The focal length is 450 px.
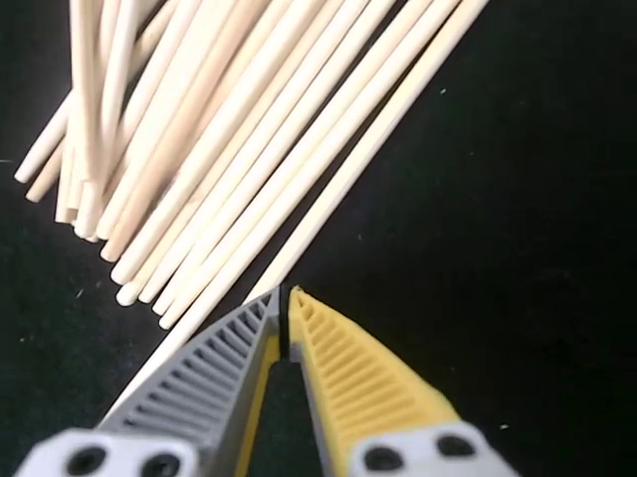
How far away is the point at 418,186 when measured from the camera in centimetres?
13.2

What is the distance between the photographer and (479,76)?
13.0cm

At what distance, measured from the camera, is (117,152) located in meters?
0.14

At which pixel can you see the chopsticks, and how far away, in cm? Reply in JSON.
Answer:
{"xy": [229, 149], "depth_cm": 13.6}

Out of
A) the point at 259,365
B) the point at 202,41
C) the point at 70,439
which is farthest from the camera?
the point at 202,41

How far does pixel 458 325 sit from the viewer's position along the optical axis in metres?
0.13

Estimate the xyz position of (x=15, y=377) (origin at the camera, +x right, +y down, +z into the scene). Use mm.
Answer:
(-100, 50, 156)

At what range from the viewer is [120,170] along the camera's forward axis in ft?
0.46

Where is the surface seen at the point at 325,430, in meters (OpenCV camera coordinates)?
(0.003, 0.038, 0.086)

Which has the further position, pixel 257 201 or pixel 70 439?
pixel 257 201

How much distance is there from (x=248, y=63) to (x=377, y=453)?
0.11m

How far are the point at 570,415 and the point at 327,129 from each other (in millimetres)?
104

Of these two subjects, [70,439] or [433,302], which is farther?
[433,302]

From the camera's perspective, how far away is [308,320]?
0.12 meters

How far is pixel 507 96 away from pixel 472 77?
0.037ft

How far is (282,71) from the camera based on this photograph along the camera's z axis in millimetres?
133

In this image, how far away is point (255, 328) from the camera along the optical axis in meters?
0.11

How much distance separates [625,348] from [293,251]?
9.4 centimetres
